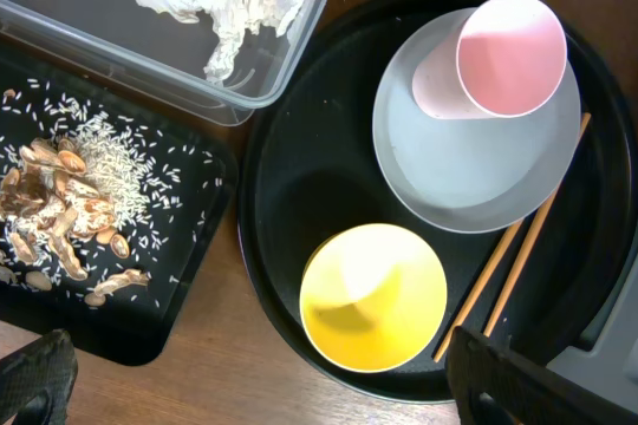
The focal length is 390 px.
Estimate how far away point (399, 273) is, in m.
0.34
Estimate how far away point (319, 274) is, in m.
0.33
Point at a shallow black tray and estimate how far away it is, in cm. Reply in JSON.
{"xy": [119, 331], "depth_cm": 32.4}
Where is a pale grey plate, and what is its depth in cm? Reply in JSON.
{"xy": [474, 170], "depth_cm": 34.7}
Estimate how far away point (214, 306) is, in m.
0.34
